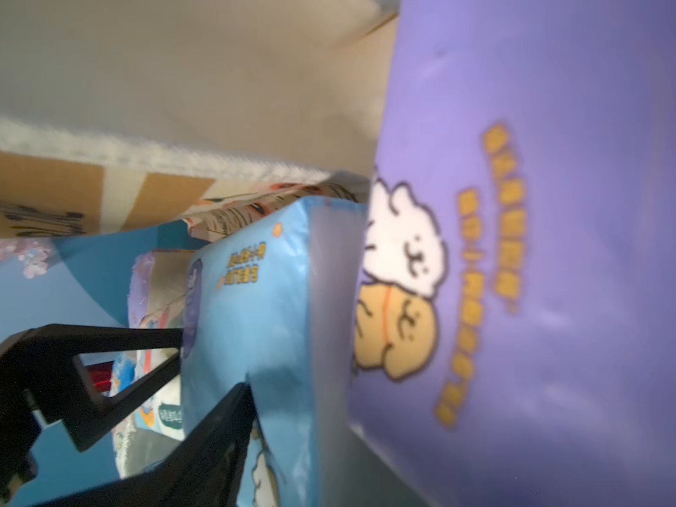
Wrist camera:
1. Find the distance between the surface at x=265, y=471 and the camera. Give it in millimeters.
84 millimeters
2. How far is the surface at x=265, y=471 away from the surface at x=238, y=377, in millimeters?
34 millimeters
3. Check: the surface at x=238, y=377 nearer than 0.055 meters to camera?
no
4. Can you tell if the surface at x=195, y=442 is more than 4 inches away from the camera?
no
